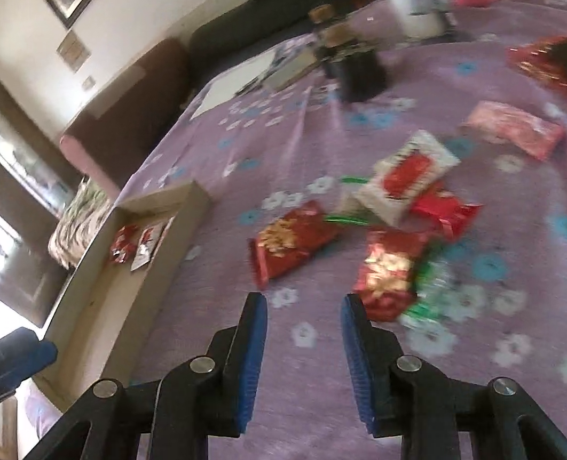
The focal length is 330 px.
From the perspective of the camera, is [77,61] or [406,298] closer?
[406,298]

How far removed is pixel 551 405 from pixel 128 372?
32.7cm

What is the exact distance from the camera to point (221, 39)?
152.0 cm

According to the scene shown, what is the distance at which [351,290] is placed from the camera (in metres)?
0.220

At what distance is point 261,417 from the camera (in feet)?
0.625

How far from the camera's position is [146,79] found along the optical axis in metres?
1.535

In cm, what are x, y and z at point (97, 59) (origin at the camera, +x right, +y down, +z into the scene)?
(-145.4, -129.0, 200.0)

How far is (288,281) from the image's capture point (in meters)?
0.255

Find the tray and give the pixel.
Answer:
[163,234]

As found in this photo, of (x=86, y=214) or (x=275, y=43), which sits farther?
(x=86, y=214)

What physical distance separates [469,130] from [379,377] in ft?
0.820

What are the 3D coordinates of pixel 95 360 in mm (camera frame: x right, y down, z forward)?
(-220, 153, 318)

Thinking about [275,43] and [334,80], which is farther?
[275,43]

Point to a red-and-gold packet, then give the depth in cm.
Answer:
(390,272), 19.1 cm

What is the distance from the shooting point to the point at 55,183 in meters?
2.803

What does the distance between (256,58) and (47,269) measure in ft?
10.065

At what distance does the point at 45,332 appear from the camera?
36.2cm

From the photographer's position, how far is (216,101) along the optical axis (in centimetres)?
66.1

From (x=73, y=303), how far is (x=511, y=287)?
20.04 inches
